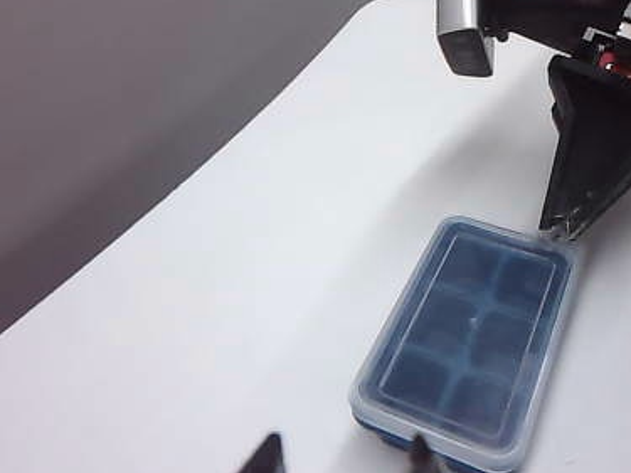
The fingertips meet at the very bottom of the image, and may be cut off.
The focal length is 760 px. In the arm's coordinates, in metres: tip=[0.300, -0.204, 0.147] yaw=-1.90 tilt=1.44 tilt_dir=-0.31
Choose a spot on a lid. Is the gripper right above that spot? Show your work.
Lid: at (455, 371)
Where the gripper would land: below the picture
Gap right in the picture ≈ 0.001 m
Gap up in the picture ≈ 0.139 m
Picture right, in the arm's axes = (cos(yaw), sin(yaw)) = (cos(-1.90), sin(-1.90)) = (-0.323, -0.946)
Picture up, in the arm's axes = (-sin(yaw), cos(yaw)) = (0.946, -0.323)
Move = gap right * picture right + gap up * picture up = 0.001 * (-0.323, -0.946) + 0.139 * (0.946, -0.323) = (0.131, -0.046) m
New position = tip + move = (0.300, -0.204) + (0.131, -0.046) = (0.431, -0.250) m
Length of the move = sqrt(0.131^2 + (-0.046)^2) = 0.139 m
Lined up (within 0.02 m)? 0.139 >= 0.02, so no
